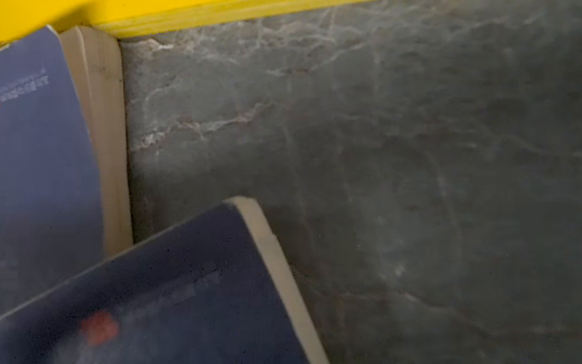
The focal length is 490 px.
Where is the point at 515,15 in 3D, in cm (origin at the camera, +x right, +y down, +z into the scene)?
(4.0, -2.9, 10.1)

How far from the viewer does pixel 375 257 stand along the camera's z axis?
11.0 cm

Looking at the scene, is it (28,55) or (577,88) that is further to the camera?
(28,55)

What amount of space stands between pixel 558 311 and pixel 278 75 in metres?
0.068

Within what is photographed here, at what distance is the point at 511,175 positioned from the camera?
0.332 feet

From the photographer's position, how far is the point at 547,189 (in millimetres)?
99

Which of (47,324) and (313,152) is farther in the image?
(313,152)

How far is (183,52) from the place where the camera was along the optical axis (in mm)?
130

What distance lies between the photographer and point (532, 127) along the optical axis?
0.329 feet

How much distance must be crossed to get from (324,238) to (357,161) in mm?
17

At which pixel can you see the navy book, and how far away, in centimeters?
(0, 178), 13.8 centimeters

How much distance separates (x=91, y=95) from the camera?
123 millimetres

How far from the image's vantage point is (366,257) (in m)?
0.110

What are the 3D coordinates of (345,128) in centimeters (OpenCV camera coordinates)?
(1.1, -1.1, 11.3)

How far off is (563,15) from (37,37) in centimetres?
11.7

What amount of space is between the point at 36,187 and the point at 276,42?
7.8 centimetres

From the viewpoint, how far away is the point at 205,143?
12.7 cm
